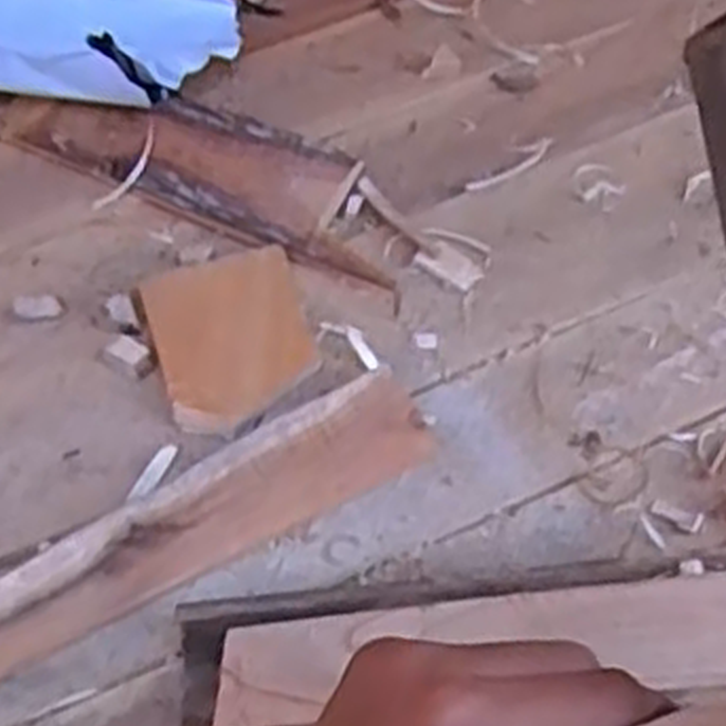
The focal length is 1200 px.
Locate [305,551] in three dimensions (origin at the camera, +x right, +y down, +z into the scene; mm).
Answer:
(-32, 106, 669)

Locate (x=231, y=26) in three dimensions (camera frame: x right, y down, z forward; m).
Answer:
(-0.091, -0.230, 0.846)

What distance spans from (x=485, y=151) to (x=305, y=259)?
0.159 m

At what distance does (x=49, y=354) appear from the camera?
2.425ft

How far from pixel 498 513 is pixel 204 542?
168 mm

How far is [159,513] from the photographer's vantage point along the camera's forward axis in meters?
0.651

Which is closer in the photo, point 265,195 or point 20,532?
point 20,532

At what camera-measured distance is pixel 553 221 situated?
0.798 meters

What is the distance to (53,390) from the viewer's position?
0.723 meters

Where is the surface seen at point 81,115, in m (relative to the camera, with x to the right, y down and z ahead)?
(-0.190, -0.166, 0.818)

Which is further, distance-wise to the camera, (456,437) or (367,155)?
(367,155)

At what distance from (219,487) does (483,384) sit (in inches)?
6.98

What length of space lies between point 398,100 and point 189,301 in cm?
22.5

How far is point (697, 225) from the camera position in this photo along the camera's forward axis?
79.6cm

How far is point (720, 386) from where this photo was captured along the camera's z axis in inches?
28.67

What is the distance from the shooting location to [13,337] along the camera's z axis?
0.745 metres

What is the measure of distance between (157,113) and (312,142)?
0.106m

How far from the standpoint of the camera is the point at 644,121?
2.768 feet

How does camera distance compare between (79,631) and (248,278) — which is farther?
(248,278)

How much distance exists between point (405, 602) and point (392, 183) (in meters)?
0.320

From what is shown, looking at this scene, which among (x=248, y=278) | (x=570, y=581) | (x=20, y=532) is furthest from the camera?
(x=248, y=278)

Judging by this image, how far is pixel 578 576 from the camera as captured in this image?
610 mm

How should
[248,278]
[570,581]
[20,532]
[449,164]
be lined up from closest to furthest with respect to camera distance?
[570,581]
[20,532]
[248,278]
[449,164]
